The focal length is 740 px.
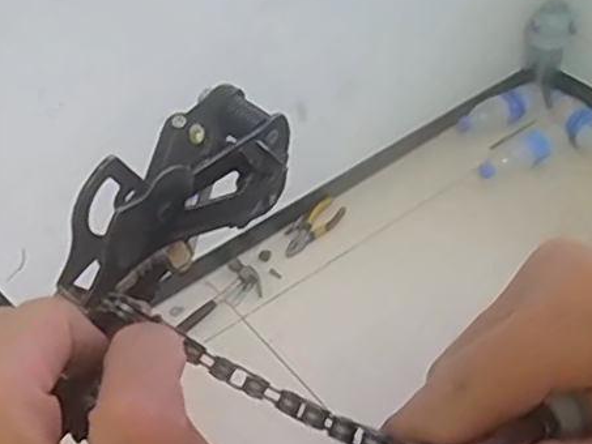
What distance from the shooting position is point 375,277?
1.43 m

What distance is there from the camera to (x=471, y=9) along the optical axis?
5.203 ft

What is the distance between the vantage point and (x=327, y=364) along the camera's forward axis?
1309 millimetres

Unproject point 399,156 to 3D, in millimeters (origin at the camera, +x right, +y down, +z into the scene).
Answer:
(232, -146, 1648)

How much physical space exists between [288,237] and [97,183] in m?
1.25

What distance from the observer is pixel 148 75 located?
1092 mm

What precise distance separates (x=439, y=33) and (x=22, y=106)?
3.118 feet

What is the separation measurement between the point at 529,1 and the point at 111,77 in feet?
3.12

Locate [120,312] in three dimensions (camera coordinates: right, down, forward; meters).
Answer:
(-0.055, 0.029, 0.235)

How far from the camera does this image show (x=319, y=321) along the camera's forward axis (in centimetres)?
135.0

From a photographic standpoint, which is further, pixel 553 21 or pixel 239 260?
pixel 553 21

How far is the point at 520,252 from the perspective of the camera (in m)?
1.46

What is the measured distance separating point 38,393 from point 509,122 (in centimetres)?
161.0

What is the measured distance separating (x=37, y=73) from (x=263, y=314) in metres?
0.57

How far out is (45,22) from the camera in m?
0.94

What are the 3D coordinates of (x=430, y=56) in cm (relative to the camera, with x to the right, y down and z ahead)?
(29.8, -36.2, 162.8)

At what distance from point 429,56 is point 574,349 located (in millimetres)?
1507

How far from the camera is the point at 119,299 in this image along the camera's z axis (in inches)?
9.29

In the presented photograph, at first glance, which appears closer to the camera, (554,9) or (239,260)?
(239,260)

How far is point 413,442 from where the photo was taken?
203mm
